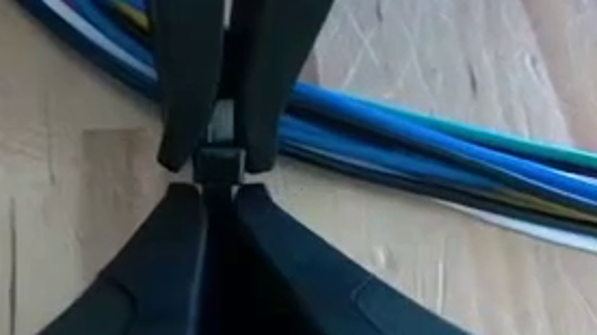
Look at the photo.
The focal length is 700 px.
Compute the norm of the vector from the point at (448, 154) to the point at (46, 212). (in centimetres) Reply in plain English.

The estimated distance from the point at (46, 212) to the point at (448, 154) is 6.7 cm.

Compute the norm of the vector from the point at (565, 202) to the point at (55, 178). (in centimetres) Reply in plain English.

The estimated distance from the point at (55, 178) to the point at (565, 202) is 8.5 cm.

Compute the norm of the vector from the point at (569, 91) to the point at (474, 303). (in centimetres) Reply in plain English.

The estimated distance from the point at (474, 303) to the point at (569, 91) is 4.7 cm.

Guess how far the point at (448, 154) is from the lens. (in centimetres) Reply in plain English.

In camera coordinates, the point at (448, 154) has a depth of 12.6 cm.

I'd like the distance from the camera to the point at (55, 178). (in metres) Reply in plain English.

From where the picture was taken, the point at (55, 178) is about 0.109 m away.

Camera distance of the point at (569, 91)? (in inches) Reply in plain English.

From the viewpoint of this photo, the point at (569, 91) is 5.6 in away.

